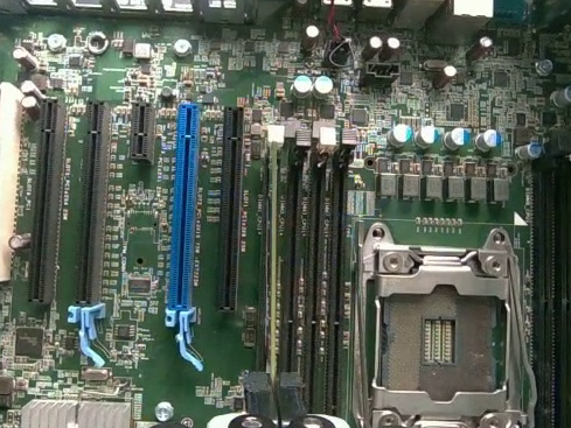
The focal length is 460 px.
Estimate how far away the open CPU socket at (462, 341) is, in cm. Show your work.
True size: about 7.8 cm
Edges: (353, 336), (525, 345)
Size in pixels = sqrt((525 - 353)^2 + (345 - 336)^2) = 172 px
Distance = focal length * true size / size in pixels = 460 * 7.8 / 172 = 20.9 cm
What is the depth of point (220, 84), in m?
0.214
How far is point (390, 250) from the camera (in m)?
0.206
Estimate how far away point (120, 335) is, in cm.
20.5
